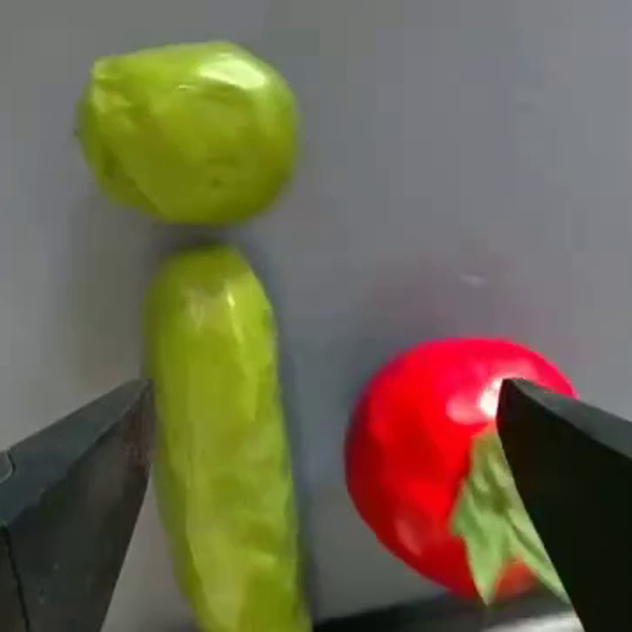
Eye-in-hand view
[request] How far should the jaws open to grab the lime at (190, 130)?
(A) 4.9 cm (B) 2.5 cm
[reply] A
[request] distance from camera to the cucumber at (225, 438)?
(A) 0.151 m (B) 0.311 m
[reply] A
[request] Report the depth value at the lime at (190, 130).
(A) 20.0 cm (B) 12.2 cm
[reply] B
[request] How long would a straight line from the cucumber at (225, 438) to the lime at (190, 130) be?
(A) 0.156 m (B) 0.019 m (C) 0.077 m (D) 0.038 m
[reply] C
